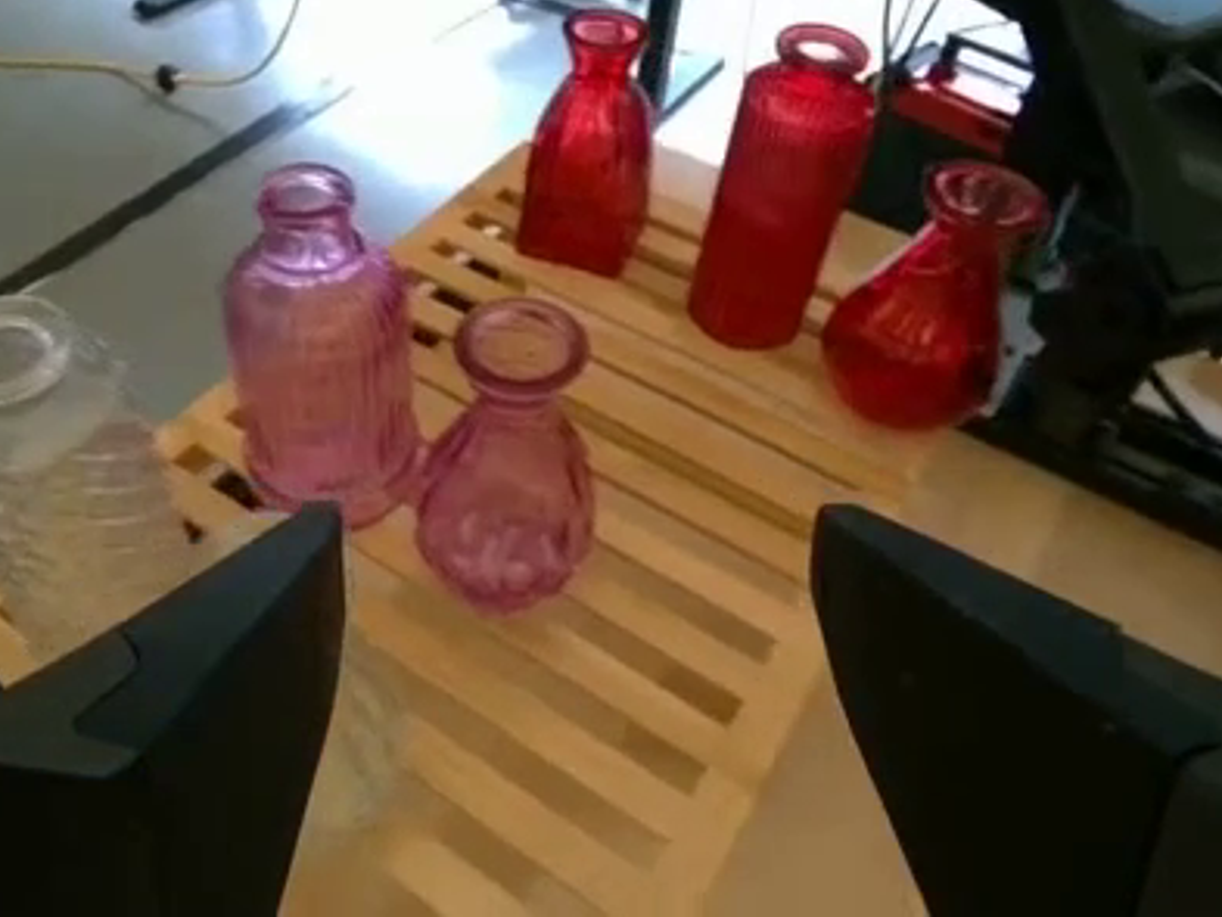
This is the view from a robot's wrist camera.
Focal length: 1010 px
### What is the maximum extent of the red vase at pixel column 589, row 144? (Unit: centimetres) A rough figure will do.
11 centimetres

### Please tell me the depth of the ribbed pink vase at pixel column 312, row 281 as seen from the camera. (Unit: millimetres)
304 millimetres

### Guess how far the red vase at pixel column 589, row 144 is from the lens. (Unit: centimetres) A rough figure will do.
44 centimetres

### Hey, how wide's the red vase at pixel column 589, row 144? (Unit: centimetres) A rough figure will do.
5 centimetres

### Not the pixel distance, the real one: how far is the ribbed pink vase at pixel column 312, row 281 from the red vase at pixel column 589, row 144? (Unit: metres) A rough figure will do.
0.18 metres

